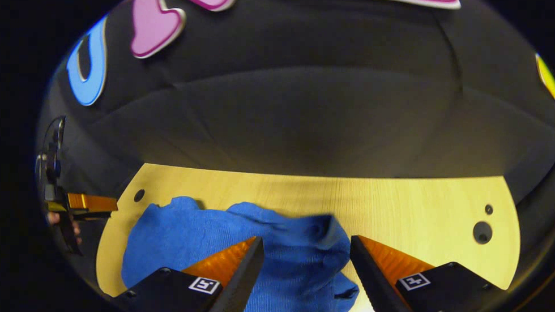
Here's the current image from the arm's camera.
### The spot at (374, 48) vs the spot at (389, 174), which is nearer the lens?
spot at (374, 48)

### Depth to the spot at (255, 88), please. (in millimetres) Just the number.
198

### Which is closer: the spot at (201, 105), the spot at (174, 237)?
spot at (201, 105)

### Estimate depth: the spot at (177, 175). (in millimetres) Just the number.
467

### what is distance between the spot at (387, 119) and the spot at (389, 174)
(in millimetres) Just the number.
146

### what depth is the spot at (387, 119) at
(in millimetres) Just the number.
181

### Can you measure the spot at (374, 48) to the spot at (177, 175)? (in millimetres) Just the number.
539

